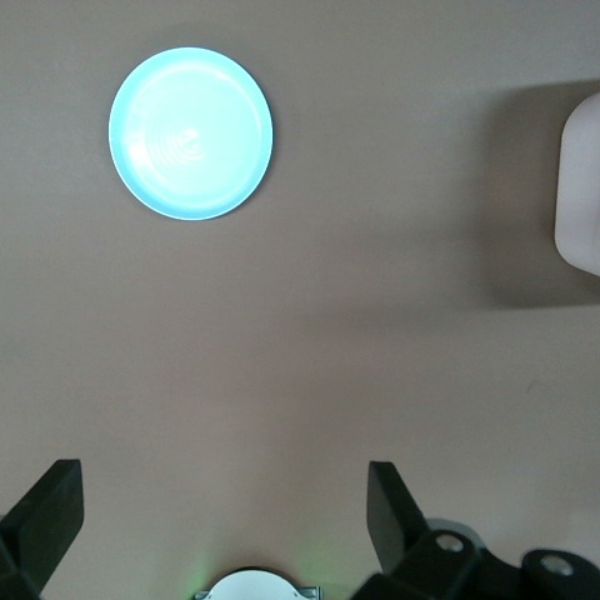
will need to grip the light blue plate, how wide is it
[A] 183 mm
[B] 357 mm
A
What's the camera depth reading for the light blue plate?
[A] 54 mm
[B] 118 mm
[C] 255 mm
[D] 550 mm
D
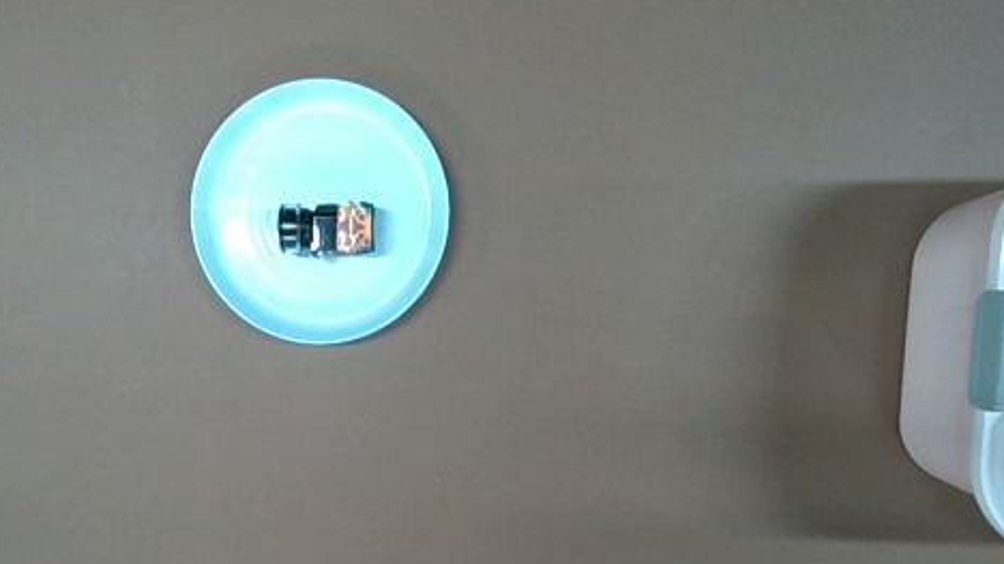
What's the camera depth reading for the light blue plate?
[A] 593 mm
[B] 329 mm
[C] 182 mm
[D] 101 mm
A
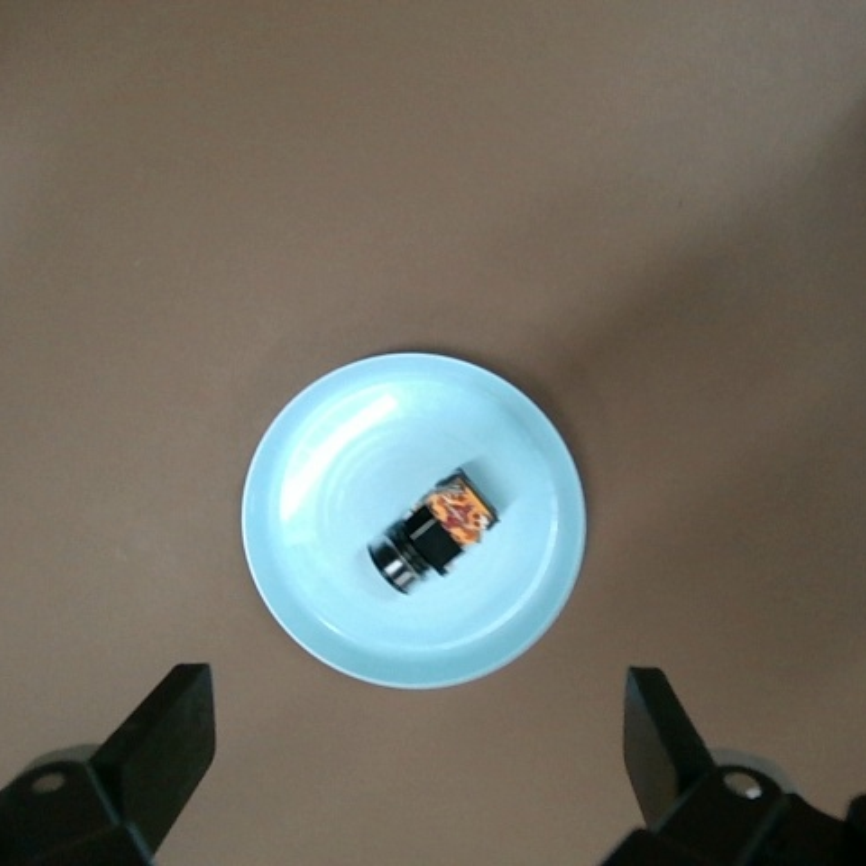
What's the camera depth reading for the light blue plate?
[A] 246 mm
[B] 599 mm
[C] 157 mm
[D] 384 mm
D
